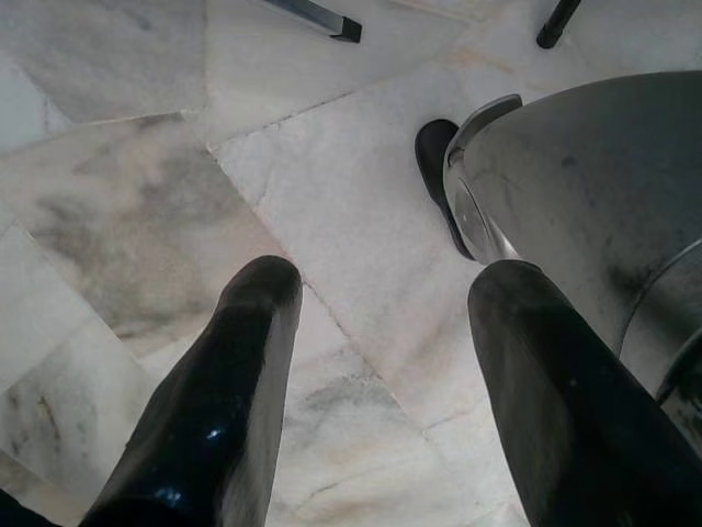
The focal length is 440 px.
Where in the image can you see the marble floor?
(166,198)

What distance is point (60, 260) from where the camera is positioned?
2.027ft

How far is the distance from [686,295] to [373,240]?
498 millimetres

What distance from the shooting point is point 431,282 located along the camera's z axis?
0.600 metres

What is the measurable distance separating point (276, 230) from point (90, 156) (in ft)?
0.861

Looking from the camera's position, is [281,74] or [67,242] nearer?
[281,74]

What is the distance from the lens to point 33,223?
1.986 ft

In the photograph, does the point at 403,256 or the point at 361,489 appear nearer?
the point at 403,256

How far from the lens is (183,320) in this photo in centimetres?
63.0

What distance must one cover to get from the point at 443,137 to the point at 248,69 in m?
0.252

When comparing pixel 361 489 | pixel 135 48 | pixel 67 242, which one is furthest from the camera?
pixel 361 489

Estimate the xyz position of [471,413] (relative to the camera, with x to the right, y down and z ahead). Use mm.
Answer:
(173, 218, 646)

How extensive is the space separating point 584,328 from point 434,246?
523 millimetres

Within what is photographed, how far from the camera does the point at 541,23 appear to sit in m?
0.511

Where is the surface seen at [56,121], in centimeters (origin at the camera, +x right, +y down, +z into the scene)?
(-38.4, -18.5, 56.6)

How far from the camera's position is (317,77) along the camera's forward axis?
1.770 ft

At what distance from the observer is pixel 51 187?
23.24 inches

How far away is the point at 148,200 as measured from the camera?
588 mm
